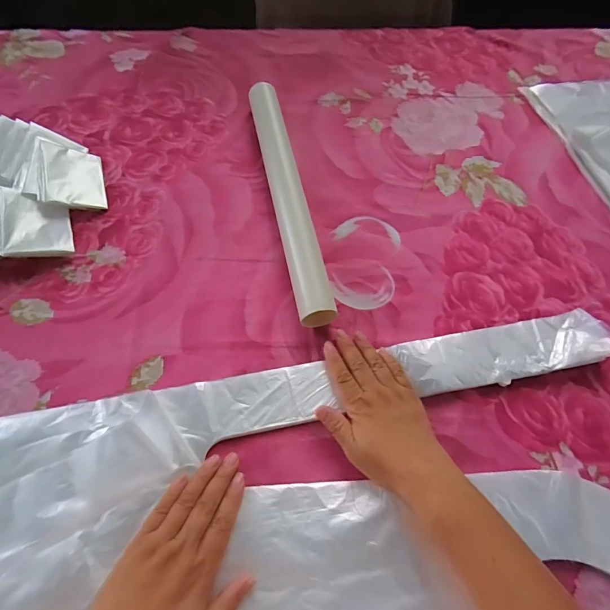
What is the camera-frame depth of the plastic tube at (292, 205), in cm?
47.6
